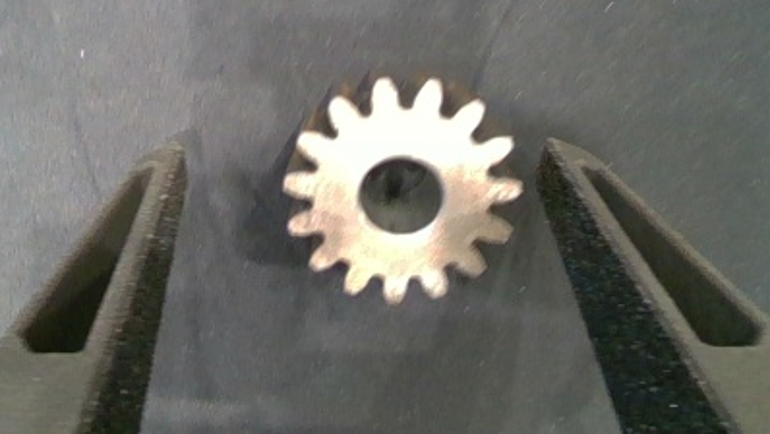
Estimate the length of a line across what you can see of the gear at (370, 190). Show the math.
True size ≈ 4.4 cm
Edge pixels: (285, 190), (521, 190)
Apparent size = 521 - 285 = 236 px
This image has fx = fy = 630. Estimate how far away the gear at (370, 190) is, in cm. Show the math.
Distance from the camera = focal length * true size / apparent size = 630 * 4.4 / 236 = 11.7 cm
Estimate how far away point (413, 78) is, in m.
0.129
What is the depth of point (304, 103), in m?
0.133
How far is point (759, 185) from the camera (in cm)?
13.0
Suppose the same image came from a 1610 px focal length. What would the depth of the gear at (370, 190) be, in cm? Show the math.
Distance from the camera = focal length * true size / apparent size = 1610 * 4.4 / 236 = 30.0 cm
